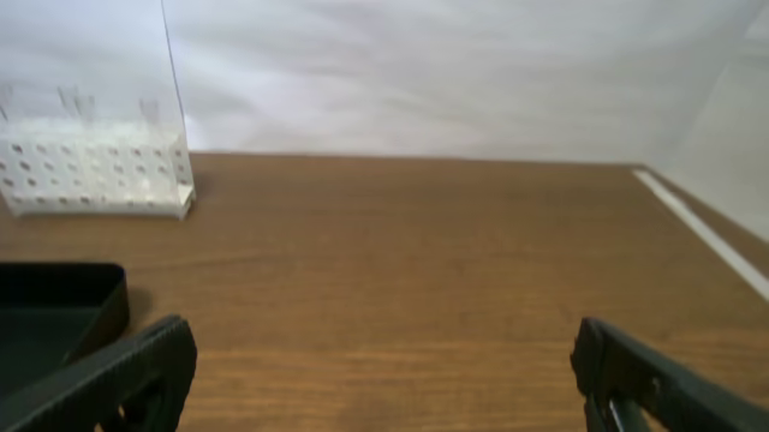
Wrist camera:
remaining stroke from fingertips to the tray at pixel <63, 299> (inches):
5.5
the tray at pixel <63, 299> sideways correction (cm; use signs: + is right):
-26.7
